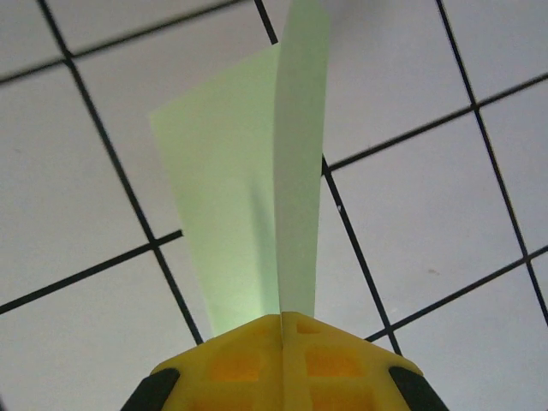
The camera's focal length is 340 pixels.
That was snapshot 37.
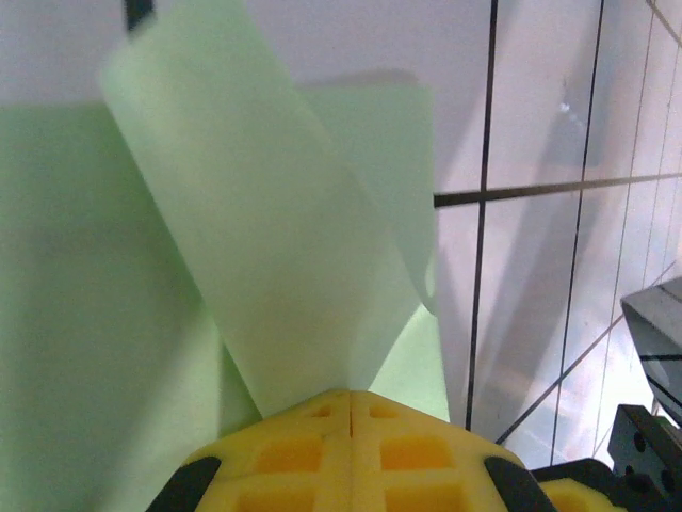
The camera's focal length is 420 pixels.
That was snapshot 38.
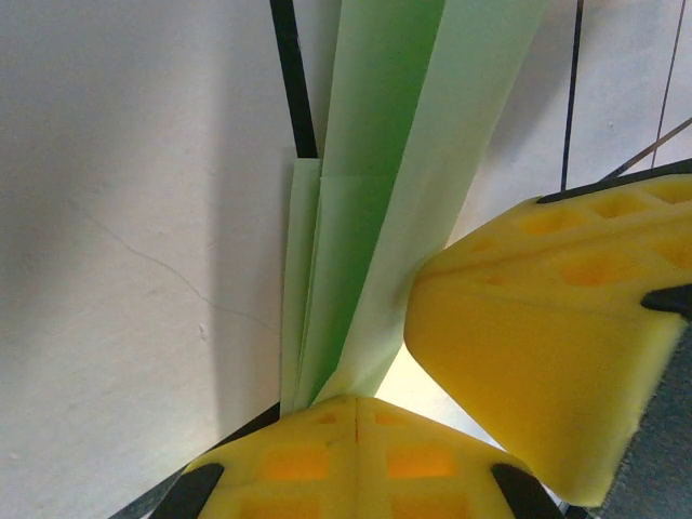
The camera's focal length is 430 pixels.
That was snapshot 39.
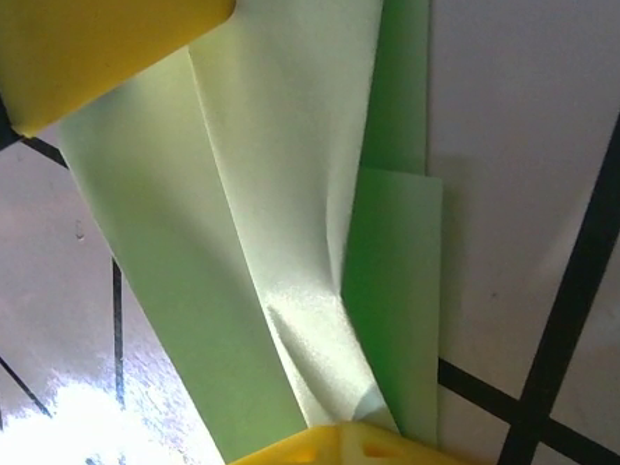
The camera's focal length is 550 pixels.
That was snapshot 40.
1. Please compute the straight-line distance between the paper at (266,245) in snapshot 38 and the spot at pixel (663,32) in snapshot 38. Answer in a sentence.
A straight line from the paper at (266,245) in snapshot 38 to the spot at pixel (663,32) in snapshot 38 would be 33.3 cm long.
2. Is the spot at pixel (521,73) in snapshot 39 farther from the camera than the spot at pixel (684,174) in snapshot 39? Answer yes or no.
yes
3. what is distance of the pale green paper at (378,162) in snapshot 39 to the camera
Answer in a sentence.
The estimated depth of the pale green paper at (378,162) in snapshot 39 from the camera is 8.1 cm.
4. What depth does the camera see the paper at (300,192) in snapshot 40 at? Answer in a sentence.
The paper at (300,192) in snapshot 40 appears at a camera distance of 8.4 cm.
